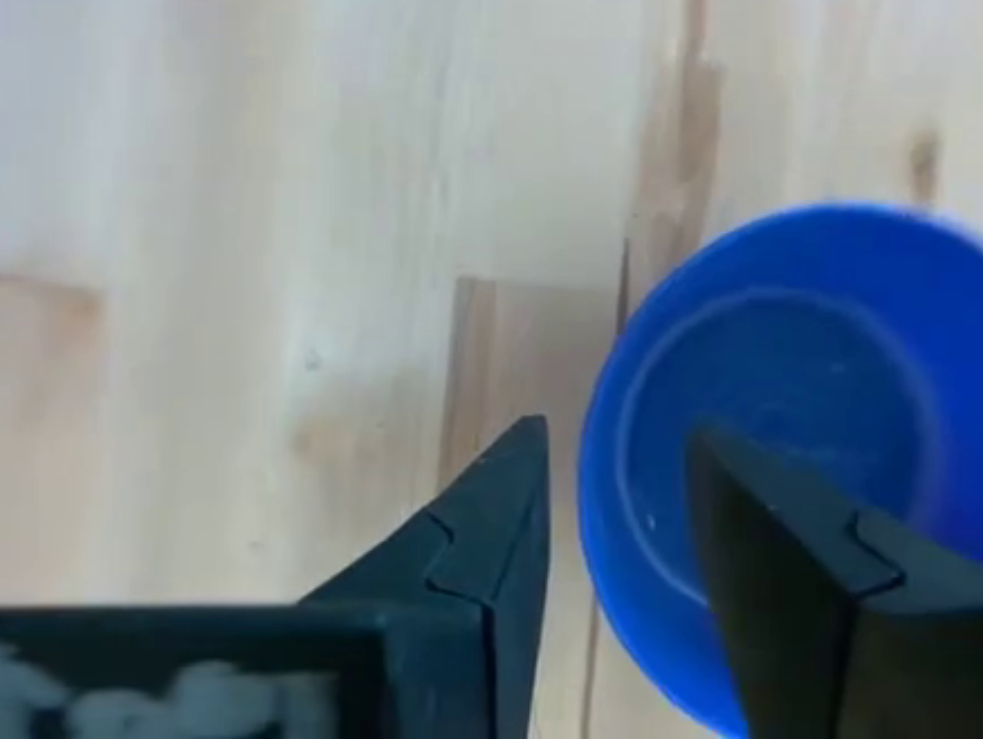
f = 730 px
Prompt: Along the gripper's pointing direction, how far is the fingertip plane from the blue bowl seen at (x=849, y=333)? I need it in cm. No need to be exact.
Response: The blue bowl seen at (x=849, y=333) is 9 cm ahead.

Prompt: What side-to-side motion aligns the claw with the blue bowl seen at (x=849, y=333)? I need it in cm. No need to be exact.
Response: Roughly 7 cm to the right.

